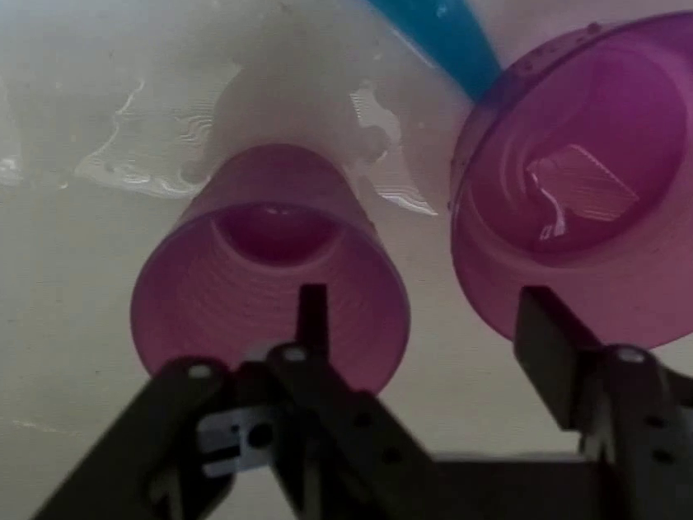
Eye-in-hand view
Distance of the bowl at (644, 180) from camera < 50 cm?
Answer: Yes
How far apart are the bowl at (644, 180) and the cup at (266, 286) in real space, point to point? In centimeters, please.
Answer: About 15.4 cm, straight-line.
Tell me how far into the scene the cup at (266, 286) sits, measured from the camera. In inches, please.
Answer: Roughly 9.4 in.
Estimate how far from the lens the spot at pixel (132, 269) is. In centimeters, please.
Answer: Estimated at 25.0 cm.
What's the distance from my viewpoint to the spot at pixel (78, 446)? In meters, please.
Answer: Depth: 0.298 m.
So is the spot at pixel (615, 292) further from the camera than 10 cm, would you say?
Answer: Yes
